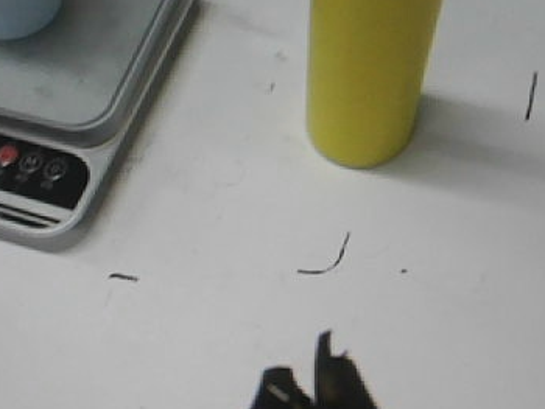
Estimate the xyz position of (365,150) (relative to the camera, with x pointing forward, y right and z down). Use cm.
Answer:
(42.6, 5.2, -3.0)

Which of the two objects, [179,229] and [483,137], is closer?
[179,229]

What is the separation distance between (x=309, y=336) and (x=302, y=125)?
134 mm

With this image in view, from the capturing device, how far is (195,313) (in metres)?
0.395

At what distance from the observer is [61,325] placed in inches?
15.45

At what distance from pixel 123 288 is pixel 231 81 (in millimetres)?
150

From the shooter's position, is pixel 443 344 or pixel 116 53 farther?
pixel 116 53

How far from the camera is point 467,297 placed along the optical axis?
39.8cm

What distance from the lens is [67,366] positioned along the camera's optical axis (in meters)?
0.381

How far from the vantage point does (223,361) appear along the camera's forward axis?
1.252 feet

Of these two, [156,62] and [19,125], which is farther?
[156,62]

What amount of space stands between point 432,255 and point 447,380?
0.069m

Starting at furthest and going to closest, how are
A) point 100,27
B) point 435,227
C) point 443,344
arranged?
point 100,27 → point 435,227 → point 443,344

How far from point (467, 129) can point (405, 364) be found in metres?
0.154

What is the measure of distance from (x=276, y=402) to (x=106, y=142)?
34.5 cm

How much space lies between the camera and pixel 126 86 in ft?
1.400

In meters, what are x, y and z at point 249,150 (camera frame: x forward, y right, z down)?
(0.448, -0.013, -0.032)

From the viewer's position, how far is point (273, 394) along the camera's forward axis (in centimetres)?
10.1

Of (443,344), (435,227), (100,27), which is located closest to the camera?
(443,344)

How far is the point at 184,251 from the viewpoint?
0.414 meters

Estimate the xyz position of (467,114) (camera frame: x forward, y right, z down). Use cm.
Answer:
(46.1, 11.8, -5.5)

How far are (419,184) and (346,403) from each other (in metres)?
0.349

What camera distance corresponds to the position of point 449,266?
1.338 feet
